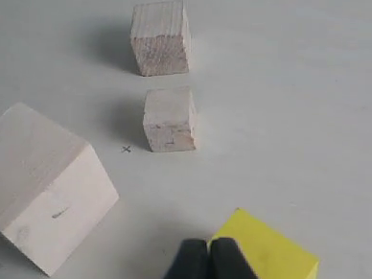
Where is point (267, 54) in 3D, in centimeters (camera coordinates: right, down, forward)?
(8.0, -8.4, 46.3)

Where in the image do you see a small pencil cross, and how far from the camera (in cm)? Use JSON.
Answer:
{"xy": [125, 149], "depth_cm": 42.5}

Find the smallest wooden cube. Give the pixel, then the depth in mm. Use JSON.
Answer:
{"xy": [170, 120], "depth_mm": 387}

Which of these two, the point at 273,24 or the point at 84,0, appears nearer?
the point at 273,24

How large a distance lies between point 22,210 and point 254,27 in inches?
11.75

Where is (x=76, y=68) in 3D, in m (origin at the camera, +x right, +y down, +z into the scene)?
(-0.113, -0.073, 0.495)

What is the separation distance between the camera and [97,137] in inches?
17.21

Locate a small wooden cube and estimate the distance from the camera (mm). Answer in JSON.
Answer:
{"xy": [160, 38], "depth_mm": 431}

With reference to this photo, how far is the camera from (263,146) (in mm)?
400

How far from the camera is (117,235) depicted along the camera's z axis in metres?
0.38

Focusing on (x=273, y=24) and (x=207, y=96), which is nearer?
(x=207, y=96)

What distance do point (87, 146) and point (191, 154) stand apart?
0.10 metres

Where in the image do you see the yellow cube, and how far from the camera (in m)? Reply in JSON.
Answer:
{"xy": [276, 260], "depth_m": 0.279}

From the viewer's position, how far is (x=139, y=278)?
1.158 feet

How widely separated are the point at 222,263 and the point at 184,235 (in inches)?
10.64

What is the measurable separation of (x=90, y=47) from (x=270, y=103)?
207mm

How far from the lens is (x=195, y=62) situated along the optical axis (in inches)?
18.58

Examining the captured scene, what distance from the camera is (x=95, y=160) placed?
1.137ft

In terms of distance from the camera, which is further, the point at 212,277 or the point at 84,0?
the point at 84,0

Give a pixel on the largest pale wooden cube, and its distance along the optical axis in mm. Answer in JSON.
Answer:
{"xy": [36, 185], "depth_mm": 316}

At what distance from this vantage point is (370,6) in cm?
47.8

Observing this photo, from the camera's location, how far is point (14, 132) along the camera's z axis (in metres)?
0.35
